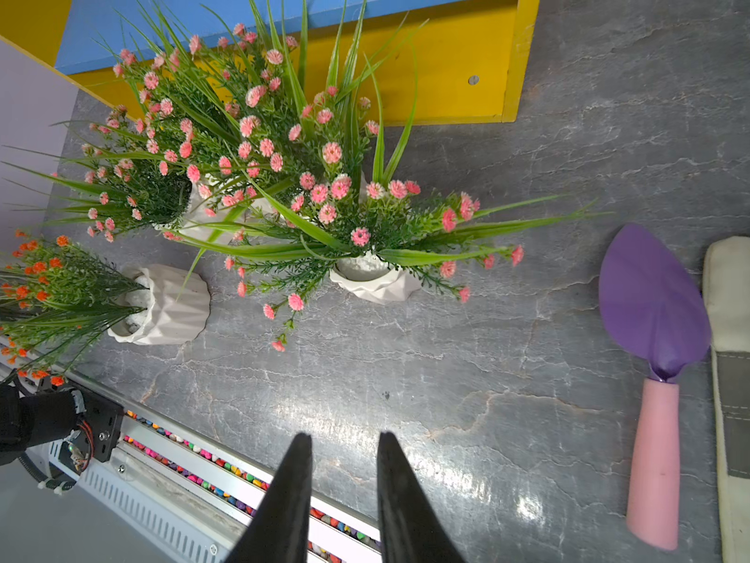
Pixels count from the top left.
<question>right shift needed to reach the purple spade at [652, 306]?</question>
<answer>yep</answer>
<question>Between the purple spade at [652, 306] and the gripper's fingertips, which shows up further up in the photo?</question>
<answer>the purple spade at [652, 306]</answer>
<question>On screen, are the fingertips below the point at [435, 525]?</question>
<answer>nope</answer>
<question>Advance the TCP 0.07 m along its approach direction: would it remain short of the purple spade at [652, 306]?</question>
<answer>yep</answer>
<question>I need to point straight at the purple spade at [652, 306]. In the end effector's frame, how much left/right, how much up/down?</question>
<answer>right by 0.220 m and down by 0.031 m</answer>
